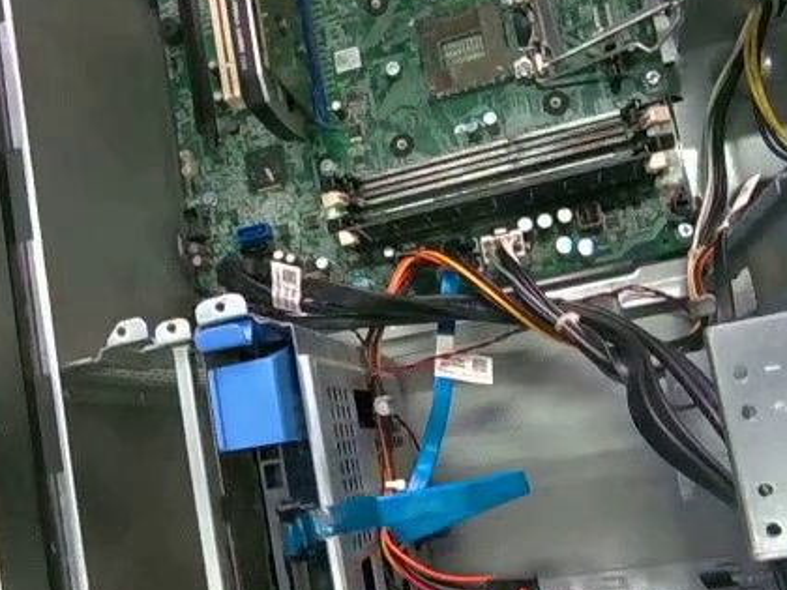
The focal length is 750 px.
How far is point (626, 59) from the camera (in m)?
0.342
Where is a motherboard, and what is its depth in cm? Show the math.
Location: (392, 90)
Endpoints: (173, 109), (669, 98)
Size in pixels = sqrt((669 - 173)**2 + (109 - 98)**2) = 496 px
True size ~ 25.4 cm
Depth = focal length * true size / size in pixels = 750 * 25.4 / 496 = 38.4 cm
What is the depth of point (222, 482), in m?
0.238
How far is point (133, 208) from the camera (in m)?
0.347
